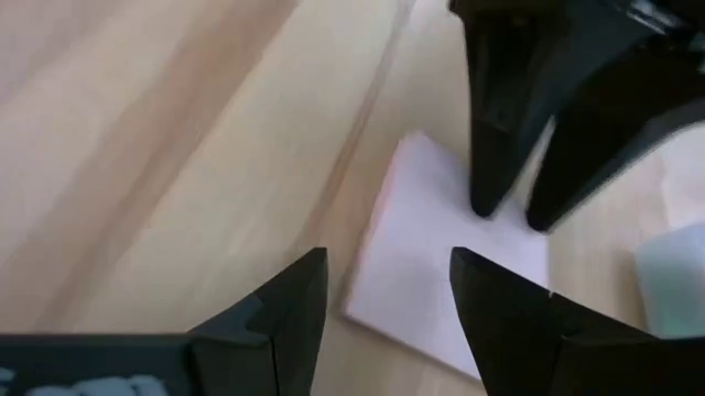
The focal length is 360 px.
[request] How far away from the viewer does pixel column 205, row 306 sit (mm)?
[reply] 94 millimeters.
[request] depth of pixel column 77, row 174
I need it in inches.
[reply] 3.7 inches.
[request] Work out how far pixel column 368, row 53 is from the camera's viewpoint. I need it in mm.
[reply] 154 millimeters.
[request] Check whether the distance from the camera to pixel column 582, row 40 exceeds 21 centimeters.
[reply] No.
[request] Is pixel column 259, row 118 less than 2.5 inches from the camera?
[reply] No.
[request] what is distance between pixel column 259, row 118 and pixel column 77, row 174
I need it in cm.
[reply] 5.4 centimeters.
